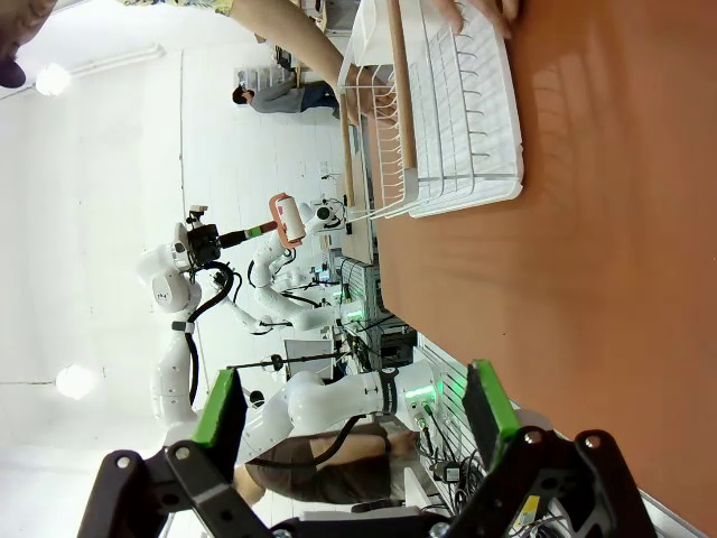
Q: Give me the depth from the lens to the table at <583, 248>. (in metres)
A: The table at <583, 248> sits about 0.36 meters away.
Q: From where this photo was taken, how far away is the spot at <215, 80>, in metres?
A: Its depth is about 3.88 meters.
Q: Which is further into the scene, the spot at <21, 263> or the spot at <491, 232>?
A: I'd go with the spot at <21, 263>.
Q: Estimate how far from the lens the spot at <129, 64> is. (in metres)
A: Looks like 3.63 meters.
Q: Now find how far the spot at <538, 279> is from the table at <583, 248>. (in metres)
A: I get 0.09 meters.
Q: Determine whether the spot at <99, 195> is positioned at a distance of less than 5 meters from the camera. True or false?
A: true
